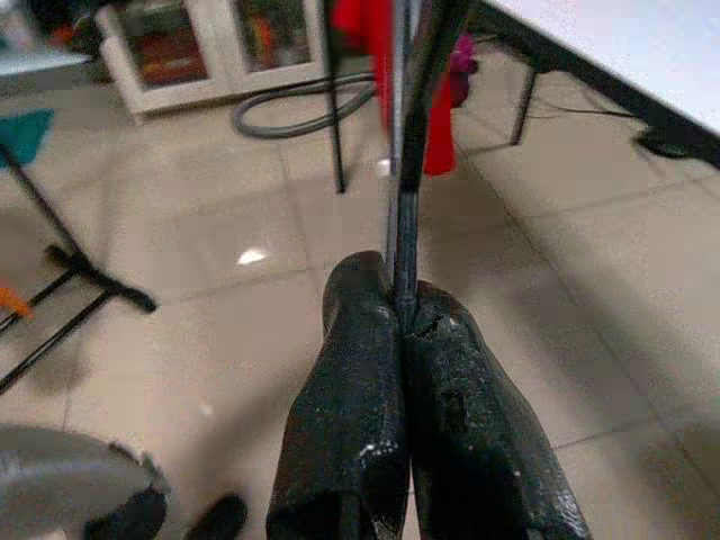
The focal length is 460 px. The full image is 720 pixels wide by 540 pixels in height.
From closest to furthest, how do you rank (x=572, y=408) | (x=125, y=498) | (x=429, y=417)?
(x=429, y=417), (x=125, y=498), (x=572, y=408)

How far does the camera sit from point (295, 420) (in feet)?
0.20

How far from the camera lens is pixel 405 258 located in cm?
8.3

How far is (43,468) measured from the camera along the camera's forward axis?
0.33 meters

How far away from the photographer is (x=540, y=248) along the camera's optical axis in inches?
42.22

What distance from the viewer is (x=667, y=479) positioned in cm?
80.8

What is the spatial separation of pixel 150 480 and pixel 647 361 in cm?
89.3

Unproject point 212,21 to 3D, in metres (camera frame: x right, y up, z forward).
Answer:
(-0.450, 0.751, 1.392)

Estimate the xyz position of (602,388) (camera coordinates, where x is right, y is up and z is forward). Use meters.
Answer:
(0.470, -0.237, 0.868)

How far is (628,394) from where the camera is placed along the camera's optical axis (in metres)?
0.86

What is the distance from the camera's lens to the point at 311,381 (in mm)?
64

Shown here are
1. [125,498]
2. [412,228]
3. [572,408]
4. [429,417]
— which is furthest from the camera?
[572,408]

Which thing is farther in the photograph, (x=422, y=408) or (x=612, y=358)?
(x=612, y=358)

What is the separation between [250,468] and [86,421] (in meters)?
0.35

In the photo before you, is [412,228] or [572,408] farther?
[572,408]

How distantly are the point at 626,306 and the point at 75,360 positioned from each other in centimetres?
118.2

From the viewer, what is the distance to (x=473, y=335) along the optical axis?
0.07m

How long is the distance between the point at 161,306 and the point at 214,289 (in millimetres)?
124

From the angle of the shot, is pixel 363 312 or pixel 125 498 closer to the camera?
pixel 363 312

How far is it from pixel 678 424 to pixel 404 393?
3.317 ft

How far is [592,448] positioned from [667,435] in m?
0.14

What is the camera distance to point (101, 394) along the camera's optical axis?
3.017 ft

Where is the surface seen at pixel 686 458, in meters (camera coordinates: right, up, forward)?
(0.596, -0.350, 0.819)
